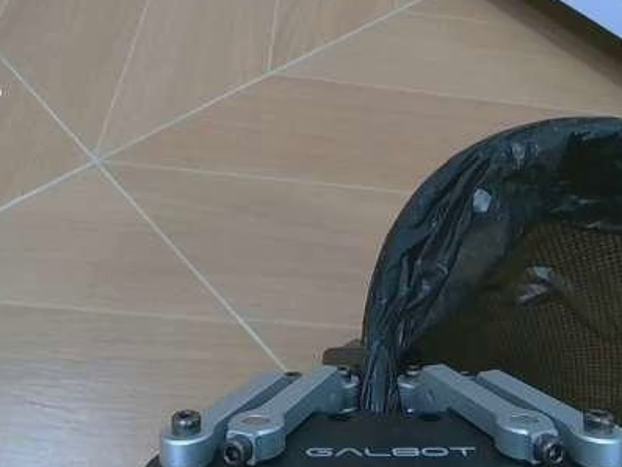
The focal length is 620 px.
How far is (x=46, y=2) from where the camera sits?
66.1cm

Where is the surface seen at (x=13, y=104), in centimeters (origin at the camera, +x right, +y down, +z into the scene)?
(-27.2, -11.9, 57.2)

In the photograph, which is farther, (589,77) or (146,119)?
(589,77)

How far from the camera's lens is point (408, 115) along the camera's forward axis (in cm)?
61.9

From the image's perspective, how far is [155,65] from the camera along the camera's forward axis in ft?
2.04

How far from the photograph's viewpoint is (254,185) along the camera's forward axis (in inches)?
21.48

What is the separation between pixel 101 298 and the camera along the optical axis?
0.47m

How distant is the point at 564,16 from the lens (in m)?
0.76

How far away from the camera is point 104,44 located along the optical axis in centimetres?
63.1

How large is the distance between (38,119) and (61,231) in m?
0.13

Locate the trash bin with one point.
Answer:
(618, 304)

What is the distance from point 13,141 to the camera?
1.794 feet

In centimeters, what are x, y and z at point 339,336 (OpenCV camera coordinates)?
(2.2, 7.8, 47.4)

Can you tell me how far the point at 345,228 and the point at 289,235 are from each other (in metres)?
0.05

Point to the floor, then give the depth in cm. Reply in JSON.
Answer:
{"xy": [72, 144], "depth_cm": 55.2}

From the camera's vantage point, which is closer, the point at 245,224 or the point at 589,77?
the point at 245,224

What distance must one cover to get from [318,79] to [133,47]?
0.629ft

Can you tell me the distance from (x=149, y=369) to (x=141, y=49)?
0.35 metres

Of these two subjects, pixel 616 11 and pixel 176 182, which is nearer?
pixel 176 182
